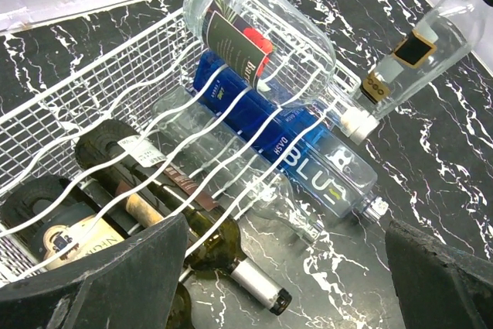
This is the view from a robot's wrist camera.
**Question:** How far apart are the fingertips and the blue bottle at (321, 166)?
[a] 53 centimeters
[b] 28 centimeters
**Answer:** [b] 28 centimeters

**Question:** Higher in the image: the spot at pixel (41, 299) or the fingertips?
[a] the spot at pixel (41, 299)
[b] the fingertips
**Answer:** [b] the fingertips

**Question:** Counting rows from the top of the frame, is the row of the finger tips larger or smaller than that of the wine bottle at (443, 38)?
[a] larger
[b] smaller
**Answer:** [a] larger

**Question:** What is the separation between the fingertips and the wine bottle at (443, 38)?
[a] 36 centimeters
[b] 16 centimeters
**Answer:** [a] 36 centimeters

